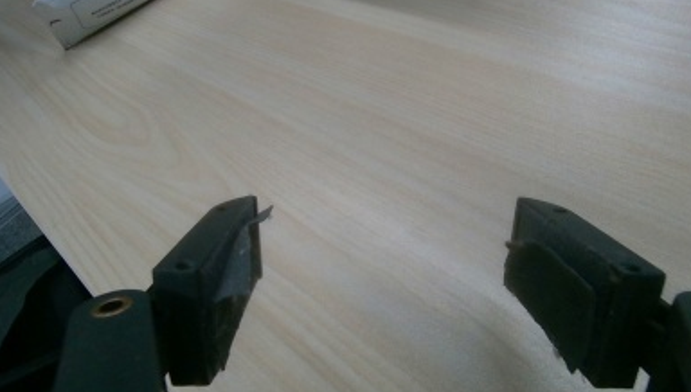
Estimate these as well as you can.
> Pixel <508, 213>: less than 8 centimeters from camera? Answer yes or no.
no
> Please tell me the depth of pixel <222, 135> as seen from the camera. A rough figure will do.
about 19 centimeters
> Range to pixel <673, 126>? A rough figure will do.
about 14 centimeters
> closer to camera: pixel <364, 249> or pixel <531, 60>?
pixel <364, 249>
